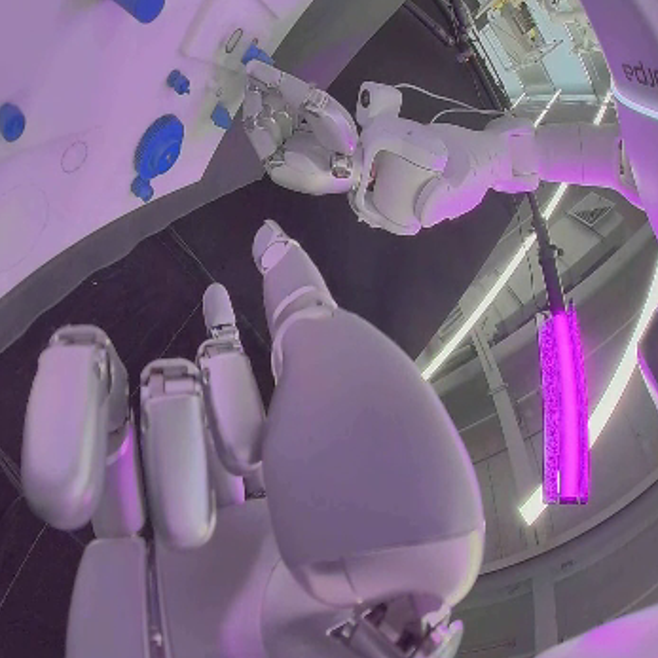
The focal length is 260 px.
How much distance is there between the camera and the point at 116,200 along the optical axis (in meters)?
0.198

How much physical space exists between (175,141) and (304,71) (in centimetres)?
32.4

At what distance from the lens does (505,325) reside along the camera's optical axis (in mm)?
2867

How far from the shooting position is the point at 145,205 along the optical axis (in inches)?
10.45

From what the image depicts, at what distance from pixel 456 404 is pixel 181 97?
3178mm

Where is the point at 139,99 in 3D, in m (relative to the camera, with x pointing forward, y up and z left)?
(0.139, 0.155, 0.146)

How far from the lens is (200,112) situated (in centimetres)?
23.5

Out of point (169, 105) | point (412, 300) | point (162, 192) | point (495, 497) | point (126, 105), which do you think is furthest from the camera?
point (495, 497)

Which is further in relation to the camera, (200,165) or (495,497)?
(495,497)

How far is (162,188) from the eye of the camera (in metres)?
0.278

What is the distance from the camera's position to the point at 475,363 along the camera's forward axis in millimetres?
2714

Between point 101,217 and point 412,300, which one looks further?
point 412,300

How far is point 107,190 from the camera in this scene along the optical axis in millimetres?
174

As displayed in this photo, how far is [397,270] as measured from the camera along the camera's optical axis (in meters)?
1.207

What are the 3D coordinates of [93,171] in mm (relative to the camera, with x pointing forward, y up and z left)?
(141, 113, 193)

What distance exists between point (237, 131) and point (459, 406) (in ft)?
10.018

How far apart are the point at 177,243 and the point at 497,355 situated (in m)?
3.364

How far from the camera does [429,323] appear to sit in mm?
1353

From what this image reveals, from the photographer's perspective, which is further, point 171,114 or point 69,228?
point 171,114

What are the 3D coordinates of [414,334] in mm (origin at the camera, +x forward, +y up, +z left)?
(1339, -21, -456)

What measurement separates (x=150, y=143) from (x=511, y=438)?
267.1cm

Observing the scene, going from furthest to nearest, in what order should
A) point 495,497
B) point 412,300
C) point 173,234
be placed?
point 495,497, point 412,300, point 173,234

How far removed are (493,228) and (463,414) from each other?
191.5 centimetres
